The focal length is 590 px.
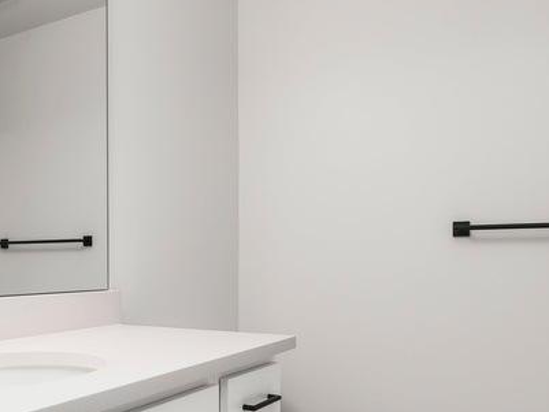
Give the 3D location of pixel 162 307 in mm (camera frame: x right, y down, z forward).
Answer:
(-377, 336, 1881)

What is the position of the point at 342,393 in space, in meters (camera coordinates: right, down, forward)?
(0.24, 0.70, 2.21)

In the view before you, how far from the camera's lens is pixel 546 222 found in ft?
6.61

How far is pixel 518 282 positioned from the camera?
6.68 feet

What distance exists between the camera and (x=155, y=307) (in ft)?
6.06

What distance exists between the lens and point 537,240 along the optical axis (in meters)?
2.03

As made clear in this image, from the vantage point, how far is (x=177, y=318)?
195 cm

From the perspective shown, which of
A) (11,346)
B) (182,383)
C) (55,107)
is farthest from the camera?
(55,107)

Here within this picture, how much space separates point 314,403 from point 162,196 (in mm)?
995

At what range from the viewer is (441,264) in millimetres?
2120

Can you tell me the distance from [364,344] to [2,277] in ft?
4.44

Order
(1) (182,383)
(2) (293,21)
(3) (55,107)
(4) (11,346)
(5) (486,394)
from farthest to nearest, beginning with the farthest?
(2) (293,21) → (5) (486,394) → (3) (55,107) → (4) (11,346) → (1) (182,383)

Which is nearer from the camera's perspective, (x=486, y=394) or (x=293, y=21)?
(x=486, y=394)

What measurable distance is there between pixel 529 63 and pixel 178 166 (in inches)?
45.7

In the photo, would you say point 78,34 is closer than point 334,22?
Yes

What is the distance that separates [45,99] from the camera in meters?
1.48

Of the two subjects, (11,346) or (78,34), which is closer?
(11,346)

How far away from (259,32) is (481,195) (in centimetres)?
107

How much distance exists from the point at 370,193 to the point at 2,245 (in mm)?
1347

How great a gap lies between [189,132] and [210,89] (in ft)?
0.81

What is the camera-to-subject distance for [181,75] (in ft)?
6.80

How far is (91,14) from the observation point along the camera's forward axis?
5.40ft

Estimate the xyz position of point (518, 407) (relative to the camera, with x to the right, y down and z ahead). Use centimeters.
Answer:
(76, 65, 199)
